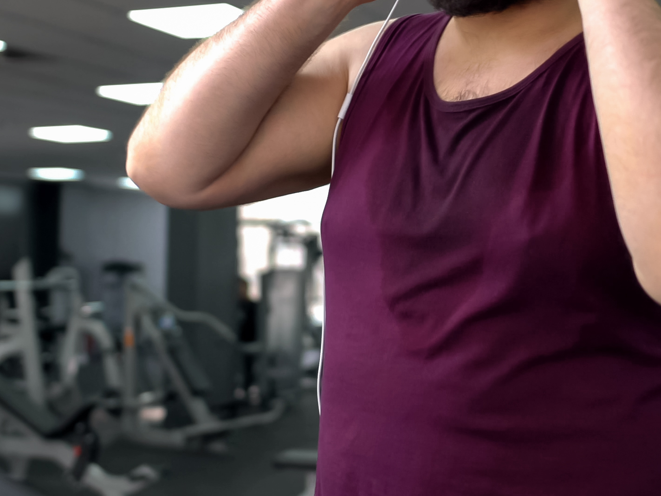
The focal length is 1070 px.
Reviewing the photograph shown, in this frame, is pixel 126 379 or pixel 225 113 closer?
pixel 225 113

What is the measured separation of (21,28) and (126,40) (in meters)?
0.60

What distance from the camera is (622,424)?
2.35 feet

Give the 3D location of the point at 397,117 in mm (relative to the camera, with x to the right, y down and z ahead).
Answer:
(53, -105, 852)

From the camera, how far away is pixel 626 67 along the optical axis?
25.8 inches

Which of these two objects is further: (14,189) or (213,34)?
(14,189)

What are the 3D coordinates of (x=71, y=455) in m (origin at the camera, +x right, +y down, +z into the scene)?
(-1.30, 1.03, 5.53)

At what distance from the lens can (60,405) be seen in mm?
8304

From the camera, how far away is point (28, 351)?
268 inches

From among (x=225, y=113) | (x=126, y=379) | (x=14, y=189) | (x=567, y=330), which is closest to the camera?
(x=567, y=330)

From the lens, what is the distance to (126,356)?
7.56m

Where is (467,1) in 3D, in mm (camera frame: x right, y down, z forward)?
(105, -190, 812)

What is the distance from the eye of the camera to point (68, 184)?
16177 millimetres

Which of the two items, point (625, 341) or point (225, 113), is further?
point (225, 113)

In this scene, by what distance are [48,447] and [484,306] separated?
17.4 feet

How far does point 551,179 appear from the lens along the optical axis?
735 mm

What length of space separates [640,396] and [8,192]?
620 inches

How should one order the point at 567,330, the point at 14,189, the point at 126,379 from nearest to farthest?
1. the point at 567,330
2. the point at 126,379
3. the point at 14,189

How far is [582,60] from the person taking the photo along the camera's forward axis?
78 centimetres

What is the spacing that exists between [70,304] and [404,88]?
8.13 meters

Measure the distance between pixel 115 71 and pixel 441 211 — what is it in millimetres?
6596

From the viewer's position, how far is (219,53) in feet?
2.80
